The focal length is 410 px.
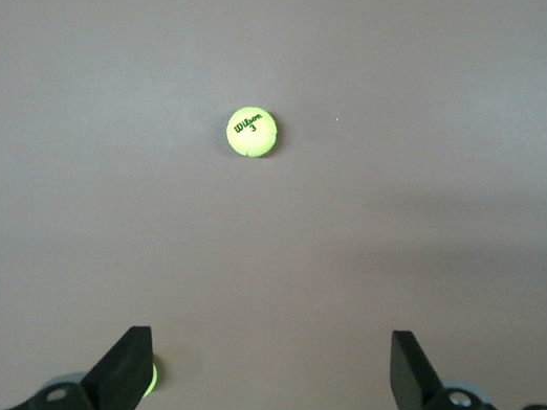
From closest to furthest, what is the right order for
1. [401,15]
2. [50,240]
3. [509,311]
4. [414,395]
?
1. [414,395]
2. [401,15]
3. [509,311]
4. [50,240]

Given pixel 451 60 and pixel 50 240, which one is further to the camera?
pixel 50 240

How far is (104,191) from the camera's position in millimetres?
637

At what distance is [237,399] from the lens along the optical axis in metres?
0.665

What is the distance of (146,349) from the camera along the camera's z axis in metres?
0.150

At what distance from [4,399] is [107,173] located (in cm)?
42.6

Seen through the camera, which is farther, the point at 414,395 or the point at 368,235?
the point at 368,235

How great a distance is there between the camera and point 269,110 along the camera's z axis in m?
0.596

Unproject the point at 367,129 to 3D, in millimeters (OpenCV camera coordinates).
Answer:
(138, -111, 586)

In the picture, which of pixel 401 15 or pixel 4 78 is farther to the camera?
pixel 4 78

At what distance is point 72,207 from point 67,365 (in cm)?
26.4

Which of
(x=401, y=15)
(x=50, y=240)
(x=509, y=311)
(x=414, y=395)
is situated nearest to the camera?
(x=414, y=395)

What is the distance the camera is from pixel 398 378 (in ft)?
0.477

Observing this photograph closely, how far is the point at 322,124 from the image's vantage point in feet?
1.941

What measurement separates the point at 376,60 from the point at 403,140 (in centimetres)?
12.2

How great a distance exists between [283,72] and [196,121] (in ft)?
0.483

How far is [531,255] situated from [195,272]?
51.4cm

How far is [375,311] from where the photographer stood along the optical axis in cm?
62.3

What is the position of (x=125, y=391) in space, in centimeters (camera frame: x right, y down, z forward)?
(-4.7, 6.0, 13.2)

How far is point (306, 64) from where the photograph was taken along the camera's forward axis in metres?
0.582

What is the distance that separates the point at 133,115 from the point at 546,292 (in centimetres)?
68.0

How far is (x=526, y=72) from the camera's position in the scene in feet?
1.816

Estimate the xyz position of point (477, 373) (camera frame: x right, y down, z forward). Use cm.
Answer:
(32.2, 26.7, 62.2)
